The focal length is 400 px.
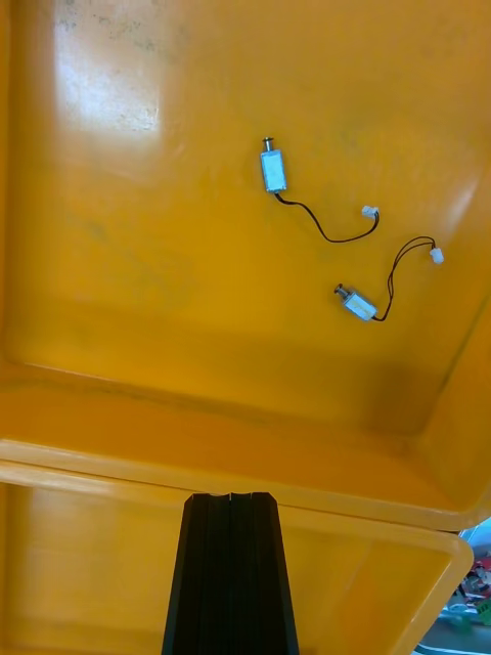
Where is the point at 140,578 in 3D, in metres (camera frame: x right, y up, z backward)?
(-0.083, -0.229, -0.349)

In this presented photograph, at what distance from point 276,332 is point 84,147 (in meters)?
0.16

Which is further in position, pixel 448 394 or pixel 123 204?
pixel 448 394

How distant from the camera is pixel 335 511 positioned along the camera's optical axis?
0.24 meters

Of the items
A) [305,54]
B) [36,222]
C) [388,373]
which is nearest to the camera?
[305,54]

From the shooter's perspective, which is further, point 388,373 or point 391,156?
point 388,373

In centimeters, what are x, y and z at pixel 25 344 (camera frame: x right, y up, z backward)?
(-13.8, -1.8, -26.2)

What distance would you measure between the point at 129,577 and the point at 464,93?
0.43 m

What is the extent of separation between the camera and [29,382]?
258 mm

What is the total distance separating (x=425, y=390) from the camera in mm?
284

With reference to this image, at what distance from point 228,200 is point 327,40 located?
94 millimetres

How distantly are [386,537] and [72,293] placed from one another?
0.25 m

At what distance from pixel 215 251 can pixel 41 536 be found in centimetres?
27.9

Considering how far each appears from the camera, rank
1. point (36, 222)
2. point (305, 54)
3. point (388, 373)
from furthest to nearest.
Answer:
point (388, 373) → point (36, 222) → point (305, 54)

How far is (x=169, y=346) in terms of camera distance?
26.5 cm

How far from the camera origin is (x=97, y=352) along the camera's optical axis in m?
0.27

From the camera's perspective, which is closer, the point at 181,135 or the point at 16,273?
the point at 181,135

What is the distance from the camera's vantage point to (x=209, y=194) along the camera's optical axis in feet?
0.75

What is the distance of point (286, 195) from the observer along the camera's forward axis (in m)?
0.23

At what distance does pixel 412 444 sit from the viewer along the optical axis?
0.960 ft

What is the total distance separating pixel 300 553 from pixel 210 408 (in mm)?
170

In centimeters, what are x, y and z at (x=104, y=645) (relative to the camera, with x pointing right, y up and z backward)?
(-12.6, -31.5, -38.1)

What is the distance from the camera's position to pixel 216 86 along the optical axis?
20.9 cm
